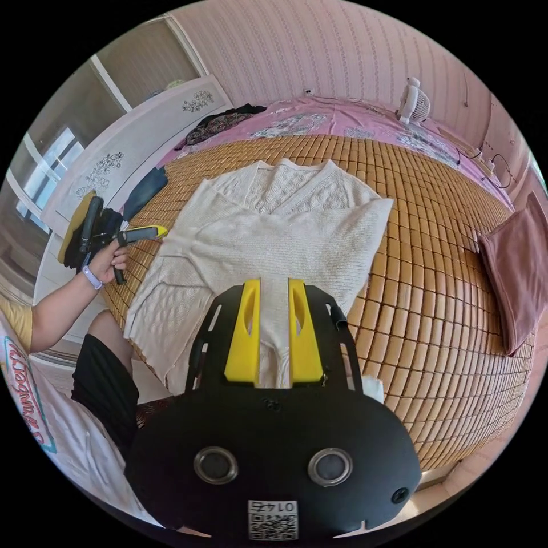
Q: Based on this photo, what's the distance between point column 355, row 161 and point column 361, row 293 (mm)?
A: Roughly 364 millimeters.
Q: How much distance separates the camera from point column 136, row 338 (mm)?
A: Roughly 257 millimeters.
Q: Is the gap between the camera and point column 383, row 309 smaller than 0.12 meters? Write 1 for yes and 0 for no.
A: 0
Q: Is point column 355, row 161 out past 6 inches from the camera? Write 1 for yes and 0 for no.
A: 1
